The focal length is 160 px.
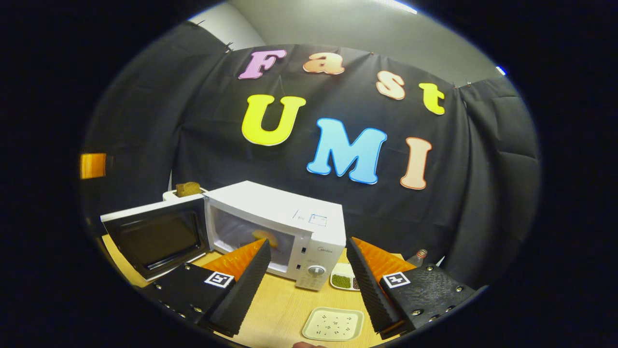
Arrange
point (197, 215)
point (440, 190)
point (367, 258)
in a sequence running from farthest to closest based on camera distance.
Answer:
point (440, 190) > point (197, 215) > point (367, 258)

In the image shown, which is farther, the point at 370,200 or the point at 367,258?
the point at 370,200

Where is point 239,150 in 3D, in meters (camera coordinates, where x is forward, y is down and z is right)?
(0.716, -0.153, -0.356)

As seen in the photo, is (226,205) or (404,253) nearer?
(226,205)

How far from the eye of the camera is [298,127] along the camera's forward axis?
0.688 metres

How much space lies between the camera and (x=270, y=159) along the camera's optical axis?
71.2cm

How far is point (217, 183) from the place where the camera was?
749 millimetres

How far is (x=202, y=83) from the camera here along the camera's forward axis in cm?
66.6

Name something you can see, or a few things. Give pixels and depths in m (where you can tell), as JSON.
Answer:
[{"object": "bottle", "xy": [419, 256], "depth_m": 0.305}, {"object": "pale square plate", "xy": [333, 324]}, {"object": "white microwave", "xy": [284, 213], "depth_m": 0.396}]

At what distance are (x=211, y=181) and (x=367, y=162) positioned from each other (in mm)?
835

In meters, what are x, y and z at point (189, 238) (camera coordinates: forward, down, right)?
(0.320, 0.206, -0.358)

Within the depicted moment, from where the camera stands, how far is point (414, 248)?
26.32 inches

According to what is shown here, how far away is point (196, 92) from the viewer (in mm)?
672

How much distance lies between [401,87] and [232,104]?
38.05 inches

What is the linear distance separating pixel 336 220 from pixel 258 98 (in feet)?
2.446

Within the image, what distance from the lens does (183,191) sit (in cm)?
42.9

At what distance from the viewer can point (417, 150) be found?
64.4cm

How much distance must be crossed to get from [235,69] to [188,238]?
3.427ft
